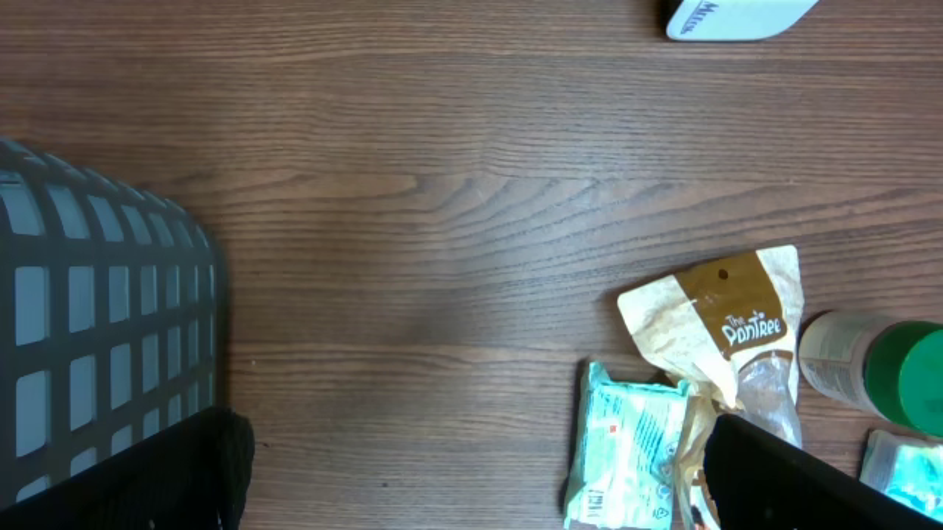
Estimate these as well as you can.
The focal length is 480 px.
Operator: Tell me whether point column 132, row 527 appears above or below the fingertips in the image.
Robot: Below
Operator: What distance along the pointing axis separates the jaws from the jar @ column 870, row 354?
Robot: 17.1 centimeters
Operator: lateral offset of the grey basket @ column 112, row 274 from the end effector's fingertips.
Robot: Left 15.0 centimeters
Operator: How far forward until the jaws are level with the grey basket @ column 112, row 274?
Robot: 10.4 centimeters
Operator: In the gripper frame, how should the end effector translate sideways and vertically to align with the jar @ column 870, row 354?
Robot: Right 24.8 centimeters / down 10.7 centimeters
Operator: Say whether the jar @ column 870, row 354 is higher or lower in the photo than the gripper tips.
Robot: Higher
